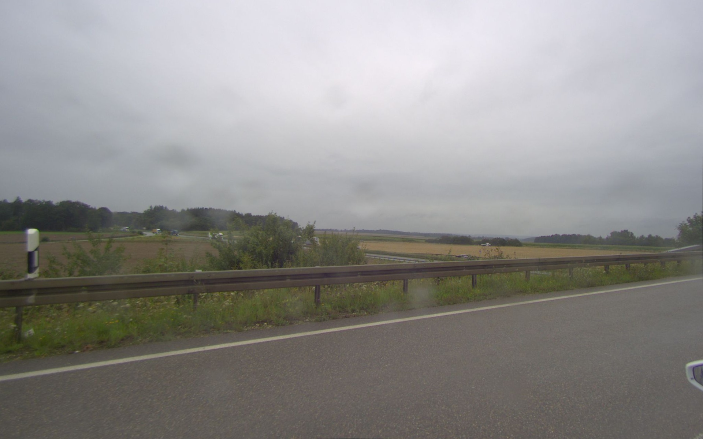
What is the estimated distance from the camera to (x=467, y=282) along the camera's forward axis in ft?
27.4

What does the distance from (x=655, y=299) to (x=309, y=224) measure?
9120 millimetres

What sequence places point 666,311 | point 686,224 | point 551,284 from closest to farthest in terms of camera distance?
point 666,311
point 551,284
point 686,224

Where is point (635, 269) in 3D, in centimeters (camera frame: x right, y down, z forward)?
(866, 139, 1110)

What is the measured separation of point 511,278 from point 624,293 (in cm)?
236

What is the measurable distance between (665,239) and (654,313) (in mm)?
30893

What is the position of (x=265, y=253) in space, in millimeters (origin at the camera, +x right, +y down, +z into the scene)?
(-2839, 970, 11533)

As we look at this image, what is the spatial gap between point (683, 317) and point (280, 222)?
9.69 metres

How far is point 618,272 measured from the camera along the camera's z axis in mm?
10552

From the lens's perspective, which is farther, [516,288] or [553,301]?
[516,288]

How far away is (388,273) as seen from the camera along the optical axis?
6.79m

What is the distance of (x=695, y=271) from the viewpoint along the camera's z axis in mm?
12224

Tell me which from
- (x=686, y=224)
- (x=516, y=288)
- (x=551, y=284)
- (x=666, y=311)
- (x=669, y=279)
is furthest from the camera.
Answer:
(x=686, y=224)

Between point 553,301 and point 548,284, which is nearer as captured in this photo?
point 553,301

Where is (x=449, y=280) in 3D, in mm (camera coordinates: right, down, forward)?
(2233, 1316, 8435)

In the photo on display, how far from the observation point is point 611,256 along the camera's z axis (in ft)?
35.7

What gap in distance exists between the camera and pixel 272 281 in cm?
565

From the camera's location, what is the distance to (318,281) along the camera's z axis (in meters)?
6.08

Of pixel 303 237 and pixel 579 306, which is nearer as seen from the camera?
pixel 579 306

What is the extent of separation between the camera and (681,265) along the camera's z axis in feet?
43.4

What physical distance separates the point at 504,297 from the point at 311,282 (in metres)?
4.07

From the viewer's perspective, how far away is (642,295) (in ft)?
25.7

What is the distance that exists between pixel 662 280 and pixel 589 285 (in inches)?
110
